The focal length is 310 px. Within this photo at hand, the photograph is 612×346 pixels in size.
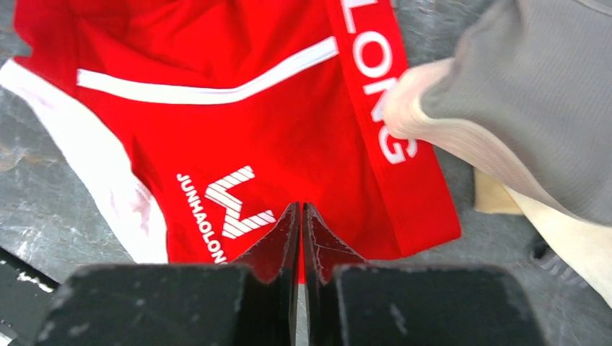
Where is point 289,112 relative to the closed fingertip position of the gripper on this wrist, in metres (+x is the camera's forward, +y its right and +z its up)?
(0.020, -0.007, 0.050)

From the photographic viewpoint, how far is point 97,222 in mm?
197

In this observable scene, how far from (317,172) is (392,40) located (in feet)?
0.266

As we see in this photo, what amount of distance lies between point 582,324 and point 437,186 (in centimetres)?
12.0

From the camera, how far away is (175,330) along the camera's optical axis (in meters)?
0.030

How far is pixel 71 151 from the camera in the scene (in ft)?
0.615

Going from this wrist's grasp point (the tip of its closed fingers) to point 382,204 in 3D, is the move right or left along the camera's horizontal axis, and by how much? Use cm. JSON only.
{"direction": "right", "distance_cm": 4.6}

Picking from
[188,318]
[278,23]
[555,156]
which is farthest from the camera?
[278,23]

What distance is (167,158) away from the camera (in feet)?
0.599

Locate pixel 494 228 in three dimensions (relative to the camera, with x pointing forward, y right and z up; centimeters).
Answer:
(17.9, 11.0, -3.2)

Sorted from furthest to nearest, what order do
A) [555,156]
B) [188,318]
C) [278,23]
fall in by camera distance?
[278,23]
[555,156]
[188,318]

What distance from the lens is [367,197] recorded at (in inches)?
6.91

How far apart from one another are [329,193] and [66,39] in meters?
0.174

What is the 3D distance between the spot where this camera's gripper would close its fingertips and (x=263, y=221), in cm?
3.9

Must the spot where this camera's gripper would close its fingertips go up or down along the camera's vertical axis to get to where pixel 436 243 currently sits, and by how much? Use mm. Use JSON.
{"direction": "down", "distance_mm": 22}

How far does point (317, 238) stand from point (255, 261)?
0.025 m

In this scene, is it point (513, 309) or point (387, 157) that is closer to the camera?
point (513, 309)

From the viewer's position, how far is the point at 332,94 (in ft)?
0.556

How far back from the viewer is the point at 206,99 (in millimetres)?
174

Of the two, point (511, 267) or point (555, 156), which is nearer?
point (555, 156)

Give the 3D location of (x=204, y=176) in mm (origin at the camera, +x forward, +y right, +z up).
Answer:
(182, -58, -1)

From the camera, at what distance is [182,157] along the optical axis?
18.2cm

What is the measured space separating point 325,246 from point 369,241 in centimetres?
9.3

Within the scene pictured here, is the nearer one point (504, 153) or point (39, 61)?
point (504, 153)

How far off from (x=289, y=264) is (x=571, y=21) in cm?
15.1

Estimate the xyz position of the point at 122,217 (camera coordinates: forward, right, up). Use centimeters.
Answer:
(19.0, -11.2, -2.7)

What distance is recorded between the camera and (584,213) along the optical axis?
117 millimetres
